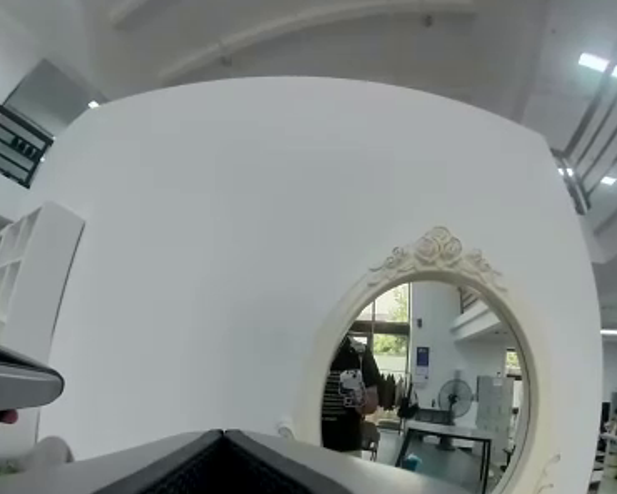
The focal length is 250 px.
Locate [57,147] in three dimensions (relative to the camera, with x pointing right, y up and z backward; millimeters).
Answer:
(-2565, 1288, -1865)

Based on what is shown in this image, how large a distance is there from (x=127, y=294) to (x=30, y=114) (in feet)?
13.805

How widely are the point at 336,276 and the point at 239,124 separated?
0.741 metres

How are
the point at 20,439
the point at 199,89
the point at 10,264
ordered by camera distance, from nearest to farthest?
the point at 20,439 → the point at 10,264 → the point at 199,89

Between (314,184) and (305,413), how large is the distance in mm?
591

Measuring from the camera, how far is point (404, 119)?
80.9cm

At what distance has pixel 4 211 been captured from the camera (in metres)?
1.472

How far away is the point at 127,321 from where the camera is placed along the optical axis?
26.34 inches

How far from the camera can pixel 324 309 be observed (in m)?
0.581

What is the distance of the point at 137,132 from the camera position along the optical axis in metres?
1.230

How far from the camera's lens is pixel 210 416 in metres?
0.498

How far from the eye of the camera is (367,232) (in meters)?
0.649

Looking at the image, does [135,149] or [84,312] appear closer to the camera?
[84,312]

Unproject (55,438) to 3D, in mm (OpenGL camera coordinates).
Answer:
(-958, -732, -467)

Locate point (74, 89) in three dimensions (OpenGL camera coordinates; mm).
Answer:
(-3439, 2869, -2759)

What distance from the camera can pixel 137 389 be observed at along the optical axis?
0.552 meters

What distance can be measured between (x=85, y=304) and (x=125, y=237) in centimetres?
34.0

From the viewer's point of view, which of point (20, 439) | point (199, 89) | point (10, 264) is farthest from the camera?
point (199, 89)

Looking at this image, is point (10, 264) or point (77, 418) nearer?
point (77, 418)

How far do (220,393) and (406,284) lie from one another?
508mm

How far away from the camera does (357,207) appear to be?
687 millimetres

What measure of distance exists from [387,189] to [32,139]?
398.3 centimetres

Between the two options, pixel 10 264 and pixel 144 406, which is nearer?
pixel 144 406
